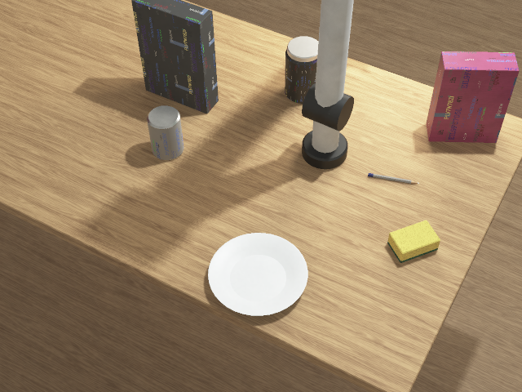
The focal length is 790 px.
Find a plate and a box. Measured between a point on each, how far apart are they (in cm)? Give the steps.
Plate: pixel (258, 273), depth ≈ 160.9 cm
Box: pixel (471, 96), depth ≈ 173.5 cm
Difference in the image plane ≈ 60.2 cm
Depth difference = 173.5 - 160.9 = 12.6 cm
Straight-line distance = sqrt(difference in the image plane^2 + depth difference^2) = sqrt(60.2^2 + 12.6^2) = 61.5 cm
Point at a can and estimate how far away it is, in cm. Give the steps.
Position in the image: (165, 132)
Edges: (162, 106), (168, 159)
Size in the image = sqrt((168 - 162)^2 + (159 - 106)^2) = 53 px
True size ≈ 12.2 cm
Depth = focal length * true size / size in the image = 790 * 12.2 / 53 = 181.8 cm
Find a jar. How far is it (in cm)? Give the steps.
Position in the image: (300, 67)
Edges: (300, 103), (302, 36)
Size in the image = sqrt((302 - 300)^2 + (103 - 36)^2) = 67 px
True size ≈ 16.1 cm
Depth = focal length * true size / size in the image = 790 * 16.1 / 67 = 189.8 cm
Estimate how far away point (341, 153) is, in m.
1.779
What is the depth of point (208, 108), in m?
1.906
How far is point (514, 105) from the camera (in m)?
3.179
